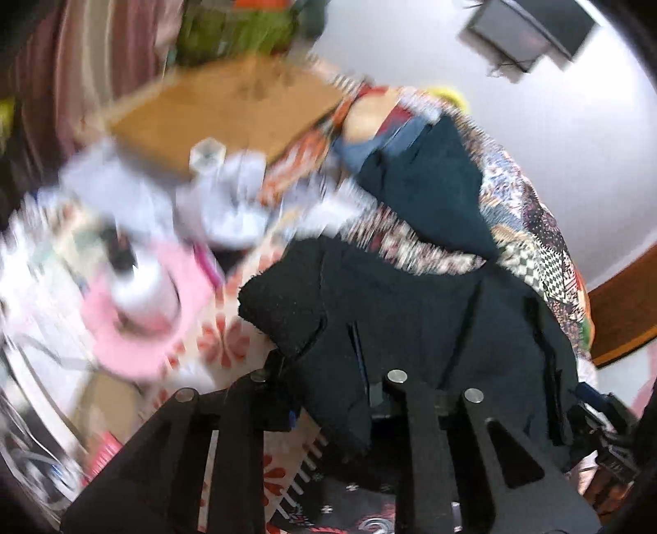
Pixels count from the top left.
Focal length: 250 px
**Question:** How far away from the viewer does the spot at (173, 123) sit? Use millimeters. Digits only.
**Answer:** 302

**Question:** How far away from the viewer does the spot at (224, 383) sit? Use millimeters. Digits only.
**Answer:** 153

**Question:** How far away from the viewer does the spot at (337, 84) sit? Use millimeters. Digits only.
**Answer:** 628

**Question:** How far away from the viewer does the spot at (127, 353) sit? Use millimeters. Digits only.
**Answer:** 210

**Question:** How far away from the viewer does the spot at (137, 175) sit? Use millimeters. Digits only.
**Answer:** 322

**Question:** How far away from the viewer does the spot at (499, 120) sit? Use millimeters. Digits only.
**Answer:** 1019

